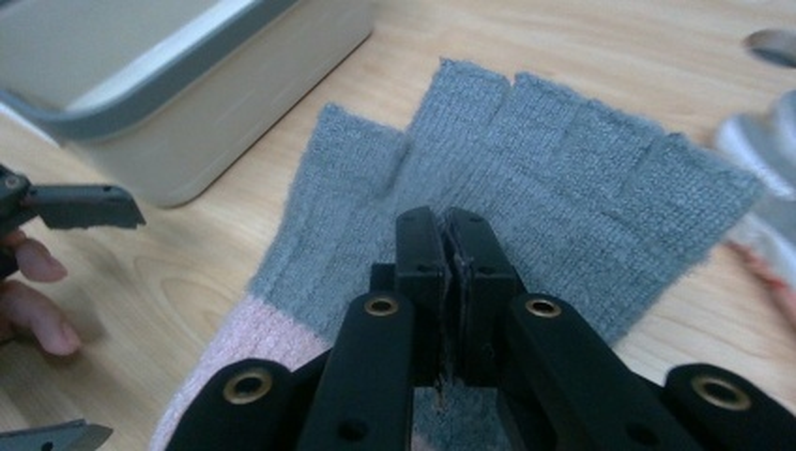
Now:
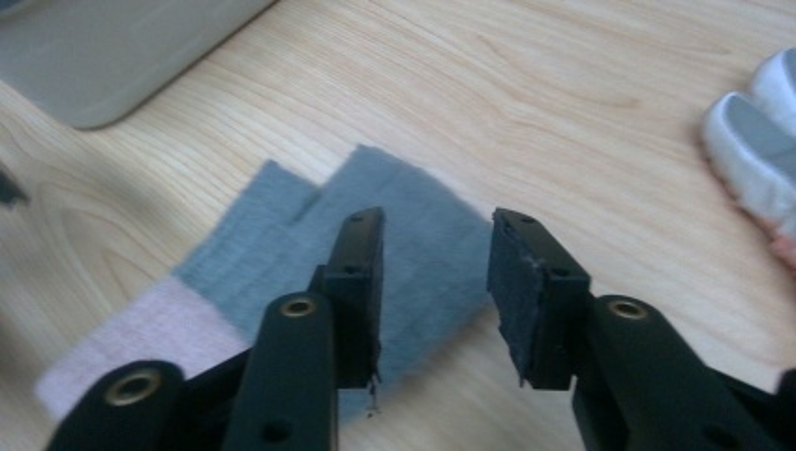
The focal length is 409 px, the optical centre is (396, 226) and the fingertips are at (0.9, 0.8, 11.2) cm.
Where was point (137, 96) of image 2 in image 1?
[212, 176]
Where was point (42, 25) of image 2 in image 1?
[155, 132]
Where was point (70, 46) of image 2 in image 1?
[171, 144]
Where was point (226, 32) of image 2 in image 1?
[278, 116]
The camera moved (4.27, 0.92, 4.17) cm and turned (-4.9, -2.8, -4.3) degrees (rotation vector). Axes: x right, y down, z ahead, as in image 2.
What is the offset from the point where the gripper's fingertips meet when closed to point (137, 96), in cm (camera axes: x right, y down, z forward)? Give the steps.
Match in image 1: (212, 176)
Lens distortion: small
Corrected for the turn = (212, 176) rotated by (4.9, 2.8, 4.3) degrees = (238, 129)
Parallax in x = 238 − 137 = 101 px
Pixels from centre = 238 − 396 = -158 px
Depth = (focal length × move right − pixels from centre × move ahead) ÷ parallax = (409 × 4.27 − (-158) × 4.17) ÷ 101 = (1746.43 − (-658.86)) ÷ 101 = 2405.29 ÷ 101 = 23.8 cm
Right of the camera ≈ -15.2 cm
Down from the camera ≈ -7.7 cm
Offset = (right, down, depth) − fingertips = (-15.2, -7.7, 23.8) − (0.9, 0.8, 11.2) = (-16.1, -8.5, 12.6) cm
Between the fingers? no
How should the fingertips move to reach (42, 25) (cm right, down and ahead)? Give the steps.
Match in image 1: (155, 132)
Lens distortion: small
Corrected for the turn = (155, 132) rotated by (4.9, 2.8, 4.3) degrees = (184, 80)
Parallax in x = 184 − 42 = 142 px
Pixels from centre = 184 − 396 = -212 px
Depth = (focal length × move right − pixels from centre × move ahead) ÷ parallax = (409 × 4.27 − (-212) × 4.17) ÷ 142 = (1746.43 − (-884.04)) ÷ 142 = 2630.47 ÷ 142 = 18.5 cm
Right of the camera ≈ -16.2 cm
Down from the camera ≈ -9.2 cm
Offset = (right, down, depth) − fingertips = (-16.2, -9.2, 18.5) − (0.9, 0.8, 11.2) = (-17.1, -10.0, 7.3) cm
Between the fingers? no
